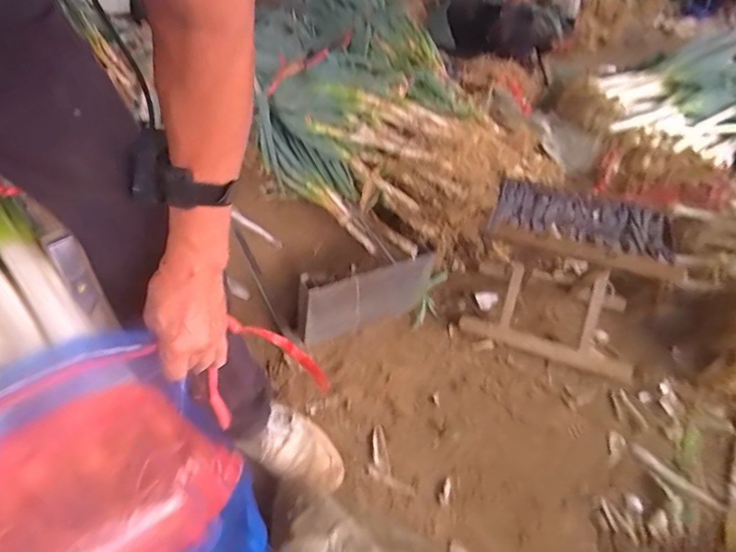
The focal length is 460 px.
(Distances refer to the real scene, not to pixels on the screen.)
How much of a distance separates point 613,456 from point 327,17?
161.1 cm

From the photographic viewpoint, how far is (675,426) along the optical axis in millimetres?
800

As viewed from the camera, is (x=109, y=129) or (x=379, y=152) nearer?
(x=109, y=129)

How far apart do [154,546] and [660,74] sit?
1964 millimetres

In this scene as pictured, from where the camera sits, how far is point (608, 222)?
2.940 feet

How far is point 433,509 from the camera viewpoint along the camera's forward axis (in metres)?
0.677

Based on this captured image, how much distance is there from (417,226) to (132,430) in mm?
888

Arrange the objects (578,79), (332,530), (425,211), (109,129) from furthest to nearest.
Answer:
(578,79)
(425,211)
(332,530)
(109,129)

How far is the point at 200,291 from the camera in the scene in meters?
0.434

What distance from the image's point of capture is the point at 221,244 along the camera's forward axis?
435 mm

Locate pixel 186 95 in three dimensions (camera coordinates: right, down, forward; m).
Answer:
(-0.141, -0.140, 0.341)

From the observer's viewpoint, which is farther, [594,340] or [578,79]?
[578,79]

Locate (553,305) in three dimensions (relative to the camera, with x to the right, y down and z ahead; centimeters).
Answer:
(39.7, 6.3, 102.4)

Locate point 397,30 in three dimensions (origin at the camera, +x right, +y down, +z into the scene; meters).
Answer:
(0.101, -0.875, 1.641)

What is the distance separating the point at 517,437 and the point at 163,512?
0.640 m

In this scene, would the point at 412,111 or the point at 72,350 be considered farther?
the point at 412,111

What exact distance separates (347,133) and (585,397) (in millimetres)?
842

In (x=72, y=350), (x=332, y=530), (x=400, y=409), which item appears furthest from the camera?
(x=400, y=409)

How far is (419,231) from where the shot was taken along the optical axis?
113.6cm

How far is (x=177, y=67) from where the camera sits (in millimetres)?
332

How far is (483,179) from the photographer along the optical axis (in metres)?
1.175

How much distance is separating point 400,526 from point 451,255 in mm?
650

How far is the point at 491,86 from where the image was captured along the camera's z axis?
1.682m
